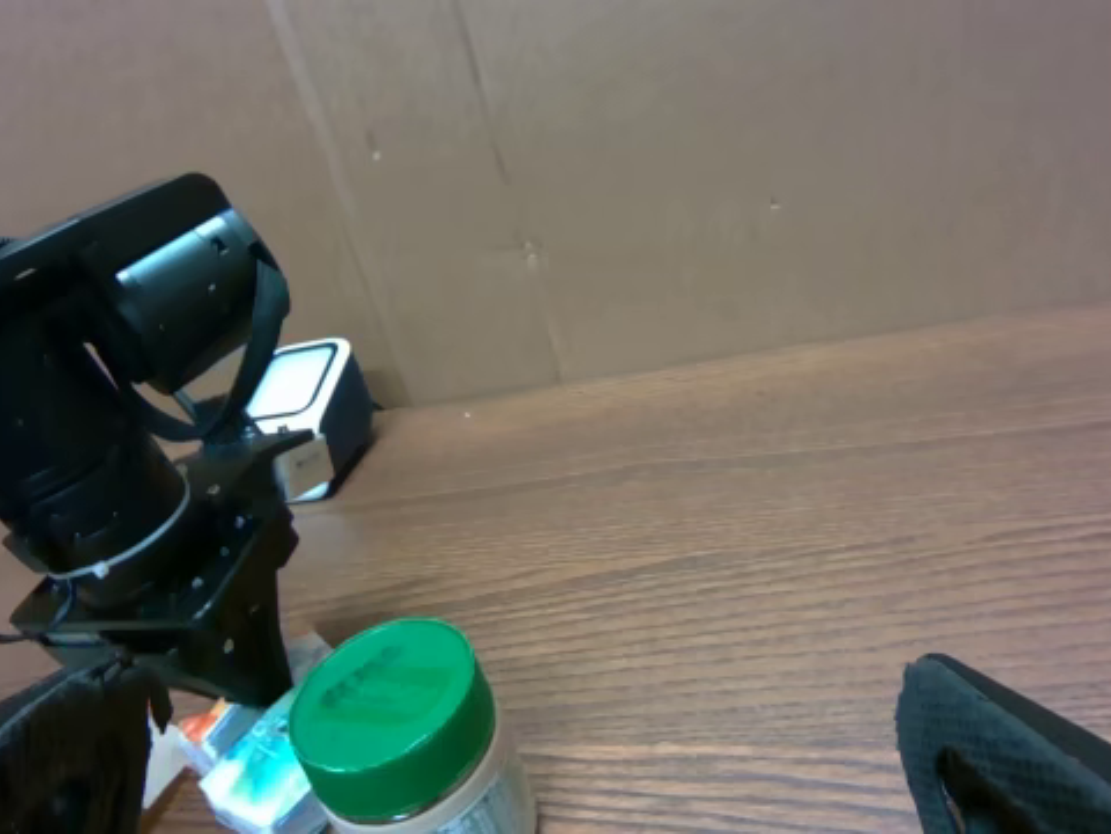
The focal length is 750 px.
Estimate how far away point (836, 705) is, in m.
0.299
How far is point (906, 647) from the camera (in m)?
0.316
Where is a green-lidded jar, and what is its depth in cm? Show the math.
Location: (401, 742)
Opposite edges: (314, 785), (496, 712)
Span in the image = √((496 − 314)² + (785 − 712)²) = 196 px
True span ≈ 6.0 cm
Distance = focal length × true span / span in the image = 750 × 6.0 / 196 = 23.0 cm
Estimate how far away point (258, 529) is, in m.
0.291
